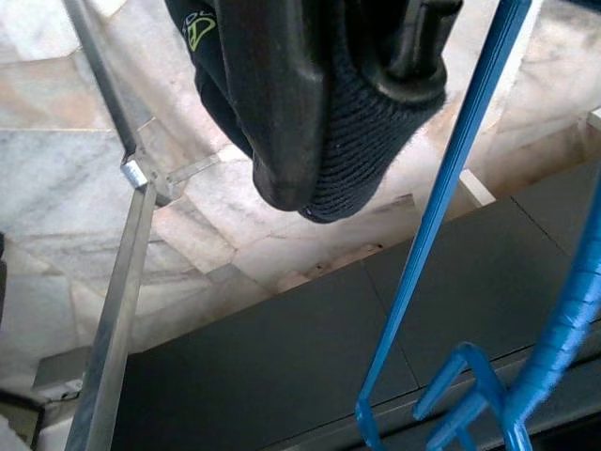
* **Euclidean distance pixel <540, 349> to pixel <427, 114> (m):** 0.094
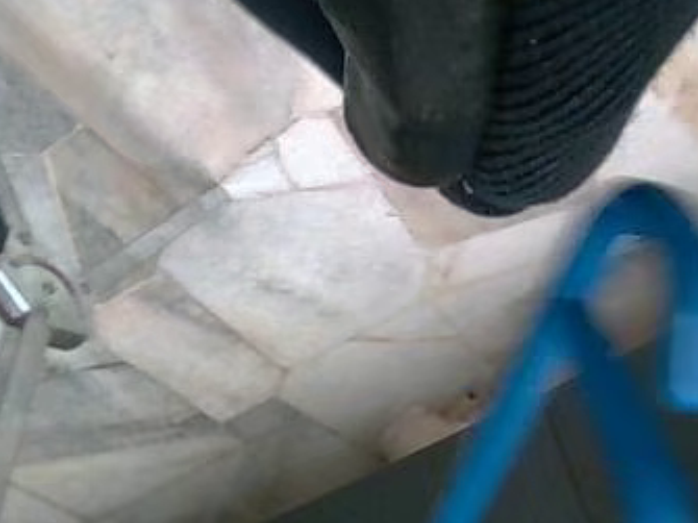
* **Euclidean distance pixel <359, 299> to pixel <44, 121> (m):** 0.435
